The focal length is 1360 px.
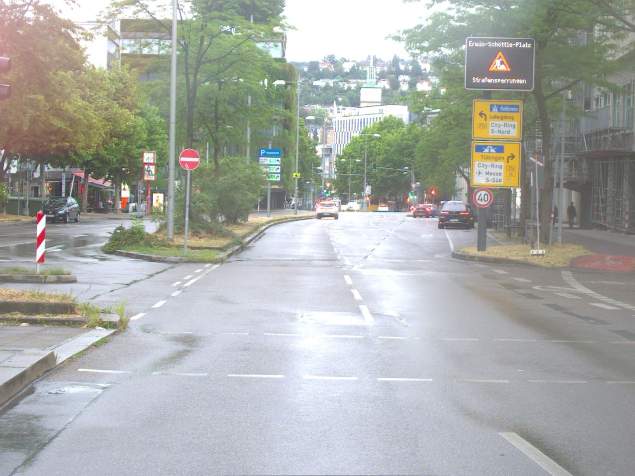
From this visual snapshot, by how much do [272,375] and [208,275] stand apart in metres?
18.1

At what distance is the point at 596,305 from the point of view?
23.9 m

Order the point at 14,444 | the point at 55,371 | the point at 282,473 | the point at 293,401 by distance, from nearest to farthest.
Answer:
the point at 282,473 < the point at 14,444 < the point at 293,401 < the point at 55,371

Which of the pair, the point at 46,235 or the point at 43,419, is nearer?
the point at 43,419

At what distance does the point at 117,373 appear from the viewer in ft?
41.4

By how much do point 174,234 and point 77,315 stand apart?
31152 mm

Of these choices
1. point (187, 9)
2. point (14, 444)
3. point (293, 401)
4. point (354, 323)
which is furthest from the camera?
point (187, 9)

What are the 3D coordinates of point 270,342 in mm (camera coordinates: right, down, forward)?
(-537, 1198, 15703)

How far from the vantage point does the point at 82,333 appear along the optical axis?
16033 mm

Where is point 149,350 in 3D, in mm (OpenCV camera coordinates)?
(-1805, 1198, 14593)

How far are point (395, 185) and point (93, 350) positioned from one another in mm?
28365

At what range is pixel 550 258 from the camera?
126 ft

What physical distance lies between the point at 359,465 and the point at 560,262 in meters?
29.7

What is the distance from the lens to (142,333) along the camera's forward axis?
1661 cm

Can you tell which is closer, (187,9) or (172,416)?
(172,416)

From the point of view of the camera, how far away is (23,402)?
35.6 ft

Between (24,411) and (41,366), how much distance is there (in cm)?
122

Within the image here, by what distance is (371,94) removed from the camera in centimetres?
4197

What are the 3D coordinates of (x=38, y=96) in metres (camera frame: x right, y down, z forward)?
(-14.51, -7.29, 70.83)

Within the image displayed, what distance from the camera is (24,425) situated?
9717 mm

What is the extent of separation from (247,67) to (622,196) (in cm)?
3007

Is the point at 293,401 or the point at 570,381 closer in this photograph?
the point at 293,401

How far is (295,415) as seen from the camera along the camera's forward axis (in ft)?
34.0
